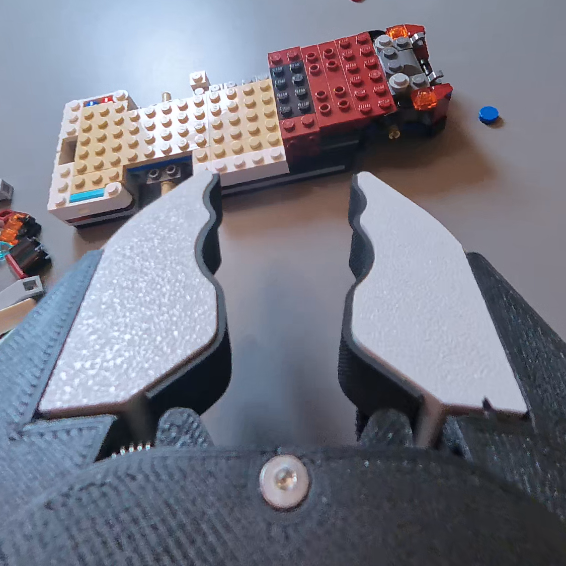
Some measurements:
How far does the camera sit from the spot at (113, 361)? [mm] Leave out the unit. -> 72
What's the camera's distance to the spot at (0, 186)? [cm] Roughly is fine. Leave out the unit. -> 20
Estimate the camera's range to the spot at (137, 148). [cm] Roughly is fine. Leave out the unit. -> 18
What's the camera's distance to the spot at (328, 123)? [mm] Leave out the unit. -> 155
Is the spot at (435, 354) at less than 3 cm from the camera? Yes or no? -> no
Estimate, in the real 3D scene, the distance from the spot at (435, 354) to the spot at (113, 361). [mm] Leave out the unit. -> 55
